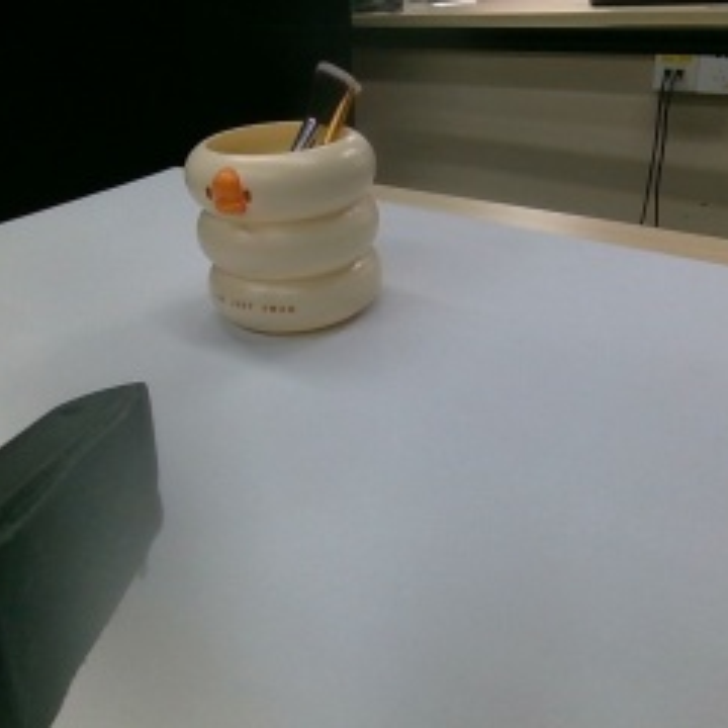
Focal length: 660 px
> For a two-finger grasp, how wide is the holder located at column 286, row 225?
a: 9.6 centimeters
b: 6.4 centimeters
a
